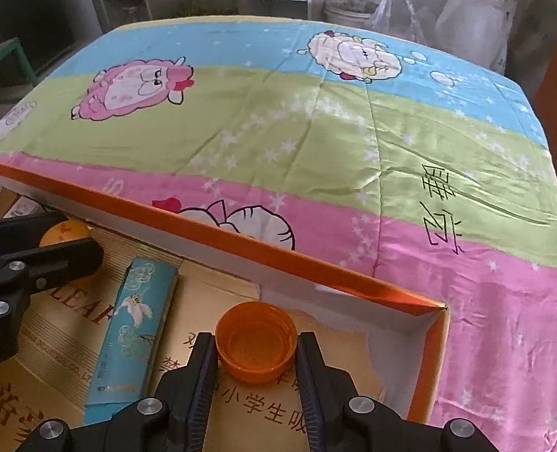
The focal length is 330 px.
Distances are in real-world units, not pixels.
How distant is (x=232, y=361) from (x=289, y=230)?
73 millimetres

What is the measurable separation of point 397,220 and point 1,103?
2265 millimetres

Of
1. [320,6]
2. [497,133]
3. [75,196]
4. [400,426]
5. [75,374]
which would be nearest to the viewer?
[400,426]

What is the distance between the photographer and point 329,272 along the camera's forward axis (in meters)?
0.12

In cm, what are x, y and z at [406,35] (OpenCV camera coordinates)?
(39.6, -58.8, 84.6)

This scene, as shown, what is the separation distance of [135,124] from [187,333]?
16.6 centimetres

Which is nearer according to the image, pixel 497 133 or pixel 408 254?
pixel 408 254

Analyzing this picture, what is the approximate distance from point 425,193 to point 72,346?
0.20m

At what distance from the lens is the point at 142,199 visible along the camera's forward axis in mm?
176

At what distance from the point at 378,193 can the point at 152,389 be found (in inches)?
5.77

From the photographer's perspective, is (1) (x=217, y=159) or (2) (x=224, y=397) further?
(1) (x=217, y=159)

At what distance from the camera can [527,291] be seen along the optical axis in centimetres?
14.0

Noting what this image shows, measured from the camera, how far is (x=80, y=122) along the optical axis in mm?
232

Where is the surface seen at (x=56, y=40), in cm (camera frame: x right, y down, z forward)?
(-163.6, -146.8, 182.0)

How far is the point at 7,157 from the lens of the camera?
0.22 meters

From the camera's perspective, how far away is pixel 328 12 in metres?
1.30

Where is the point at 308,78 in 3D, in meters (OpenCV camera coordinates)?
(0.025, -0.116, 0.243)

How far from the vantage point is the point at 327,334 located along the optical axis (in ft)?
0.41

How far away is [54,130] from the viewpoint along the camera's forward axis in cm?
23.1

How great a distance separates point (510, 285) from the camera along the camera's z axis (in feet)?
0.47

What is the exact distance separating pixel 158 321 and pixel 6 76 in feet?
8.72

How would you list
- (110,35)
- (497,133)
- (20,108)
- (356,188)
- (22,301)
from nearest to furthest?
1. (22,301)
2. (356,188)
3. (497,133)
4. (20,108)
5. (110,35)

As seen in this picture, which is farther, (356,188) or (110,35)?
(110,35)
